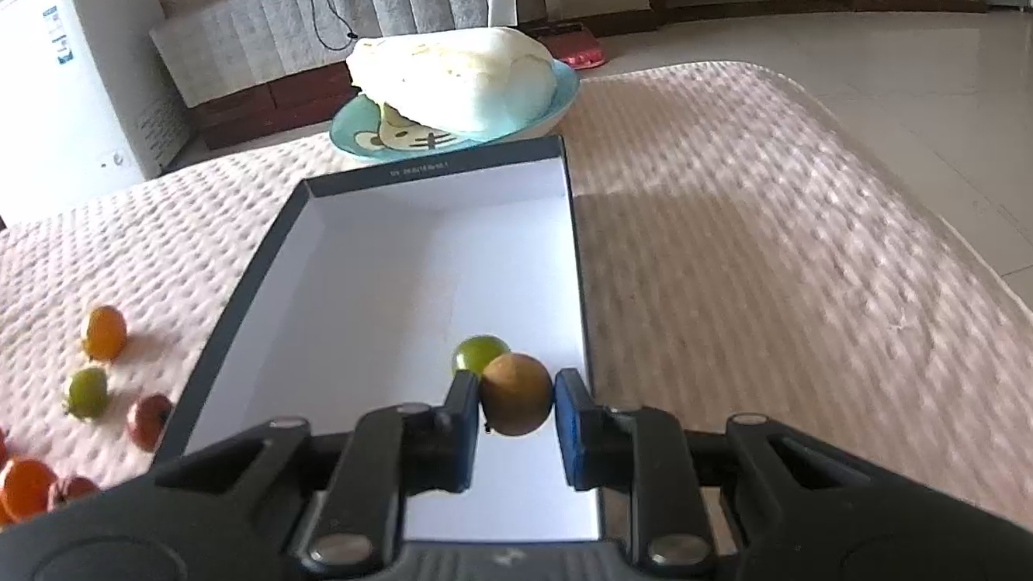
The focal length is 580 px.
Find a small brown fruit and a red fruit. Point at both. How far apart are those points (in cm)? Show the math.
Small brown fruit: at (518, 390), depth ≈ 12.8 cm
Red fruit: at (147, 415), depth ≈ 23.2 cm
Offset across the image ≈ 18.7 cm
Depth offset = 23.2 - 12.8 = 10.4 cm
Total distance = √(offset across the image² + depth offset²) = √(18.7² + 10.4²) = 21.4 cm
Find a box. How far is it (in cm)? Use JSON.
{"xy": [379, 264], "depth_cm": 33.3}
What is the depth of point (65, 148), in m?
1.528
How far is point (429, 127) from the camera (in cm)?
48.1
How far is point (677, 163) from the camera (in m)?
0.373
